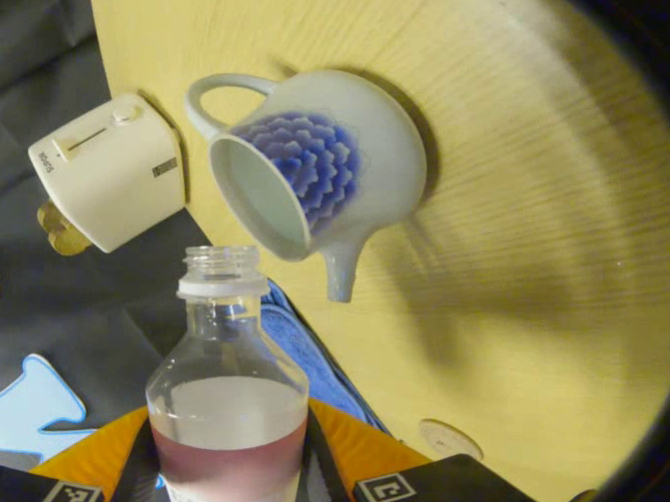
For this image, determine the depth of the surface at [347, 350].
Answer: 0.361 m, roughly.
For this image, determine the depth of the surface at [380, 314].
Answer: 0.261 m, roughly.
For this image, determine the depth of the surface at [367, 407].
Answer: 0.413 m, roughly.
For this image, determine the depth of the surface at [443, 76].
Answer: 0.103 m, roughly.
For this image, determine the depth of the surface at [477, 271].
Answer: 0.159 m, roughly.
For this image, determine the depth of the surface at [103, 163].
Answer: 0.262 m, roughly.
